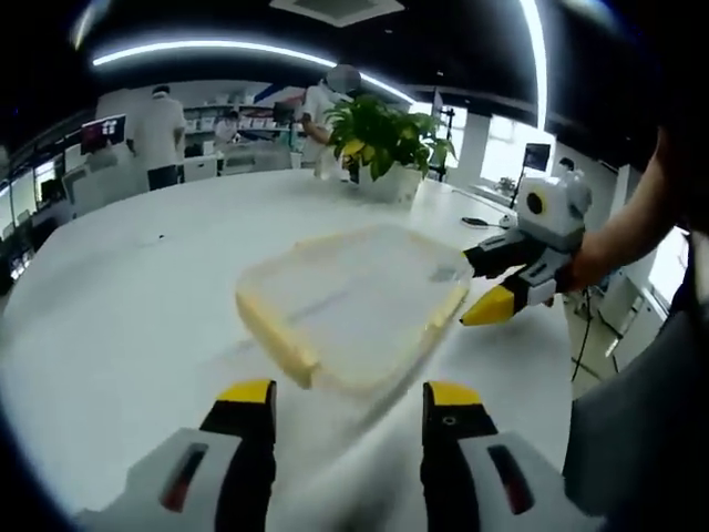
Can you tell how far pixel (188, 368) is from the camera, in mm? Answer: 138 millimetres
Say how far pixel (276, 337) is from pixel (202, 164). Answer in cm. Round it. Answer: 301 centimetres
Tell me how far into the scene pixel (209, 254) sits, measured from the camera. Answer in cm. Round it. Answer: 28 centimetres
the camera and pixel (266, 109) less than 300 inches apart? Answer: yes
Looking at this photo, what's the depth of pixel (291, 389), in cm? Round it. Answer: 15 centimetres
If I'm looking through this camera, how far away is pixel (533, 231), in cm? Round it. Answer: 19 centimetres
